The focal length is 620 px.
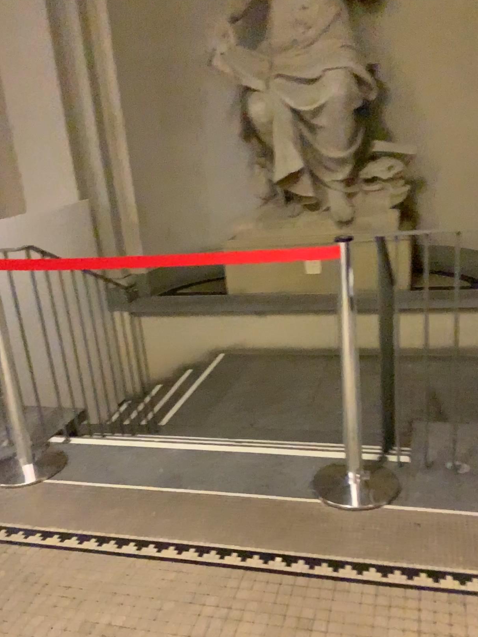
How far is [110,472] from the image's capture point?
2.85m

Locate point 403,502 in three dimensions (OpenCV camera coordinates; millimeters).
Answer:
(634, 709, 2375)

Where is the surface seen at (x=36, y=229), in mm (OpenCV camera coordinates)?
(-1568, -684, 4874)

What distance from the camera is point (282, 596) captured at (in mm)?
1952

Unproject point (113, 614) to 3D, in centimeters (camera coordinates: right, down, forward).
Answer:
(-40, 94, 195)

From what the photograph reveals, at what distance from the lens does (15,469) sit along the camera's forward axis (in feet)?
9.50

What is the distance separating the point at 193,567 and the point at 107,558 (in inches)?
13.1

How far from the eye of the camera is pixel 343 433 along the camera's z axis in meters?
2.48

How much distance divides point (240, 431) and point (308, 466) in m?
1.40

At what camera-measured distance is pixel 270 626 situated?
72.4 inches

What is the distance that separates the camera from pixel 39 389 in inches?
191

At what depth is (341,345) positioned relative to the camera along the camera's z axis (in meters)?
2.39

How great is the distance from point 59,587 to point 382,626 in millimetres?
1074

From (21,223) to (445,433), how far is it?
3467 mm

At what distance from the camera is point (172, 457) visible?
9.45ft

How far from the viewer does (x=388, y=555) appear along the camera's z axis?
207cm
